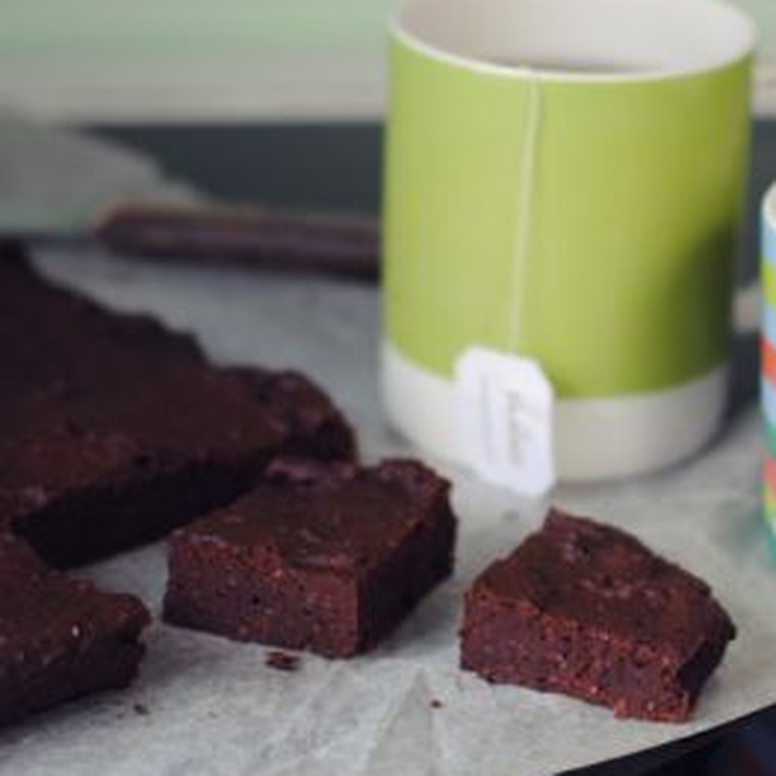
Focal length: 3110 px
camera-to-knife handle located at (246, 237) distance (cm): 81
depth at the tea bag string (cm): 69
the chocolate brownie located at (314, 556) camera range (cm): 65
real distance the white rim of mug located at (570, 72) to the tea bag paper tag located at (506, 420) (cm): 9
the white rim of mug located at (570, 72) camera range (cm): 73
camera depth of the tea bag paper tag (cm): 71
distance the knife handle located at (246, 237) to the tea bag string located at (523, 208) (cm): 14
